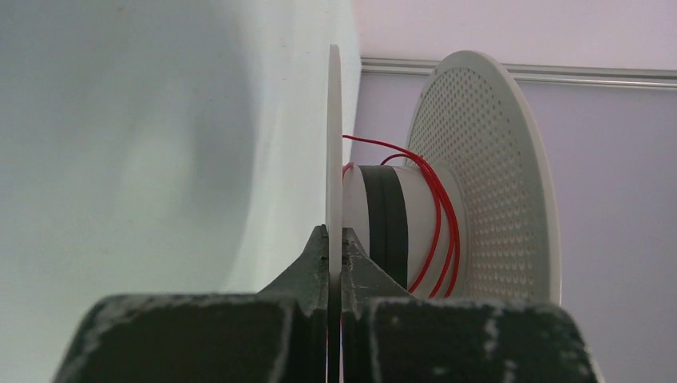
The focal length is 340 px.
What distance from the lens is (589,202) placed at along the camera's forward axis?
737 mm

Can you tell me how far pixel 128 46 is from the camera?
147 mm

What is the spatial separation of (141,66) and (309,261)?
0.12m

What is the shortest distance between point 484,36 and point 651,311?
0.65m

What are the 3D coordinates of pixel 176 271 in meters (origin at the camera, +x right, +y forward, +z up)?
(-0.095, 0.197, -0.046)

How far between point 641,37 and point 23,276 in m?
0.90

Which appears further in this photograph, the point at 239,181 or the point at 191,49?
the point at 239,181

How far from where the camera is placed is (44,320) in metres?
0.12

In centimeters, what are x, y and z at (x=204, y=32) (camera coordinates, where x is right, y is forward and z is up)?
(-8.0, 20.0, 9.4)

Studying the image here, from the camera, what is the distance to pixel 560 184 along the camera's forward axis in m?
0.75

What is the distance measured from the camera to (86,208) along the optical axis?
0.14m

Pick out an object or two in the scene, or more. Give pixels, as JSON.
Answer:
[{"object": "cables", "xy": [449, 205]}]

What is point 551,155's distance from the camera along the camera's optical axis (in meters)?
0.76

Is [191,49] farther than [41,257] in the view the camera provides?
Yes

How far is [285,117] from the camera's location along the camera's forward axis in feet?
1.15

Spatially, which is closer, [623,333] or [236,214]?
[236,214]

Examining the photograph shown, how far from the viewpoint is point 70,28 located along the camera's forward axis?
0.12 m

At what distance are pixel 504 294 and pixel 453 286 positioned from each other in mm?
35
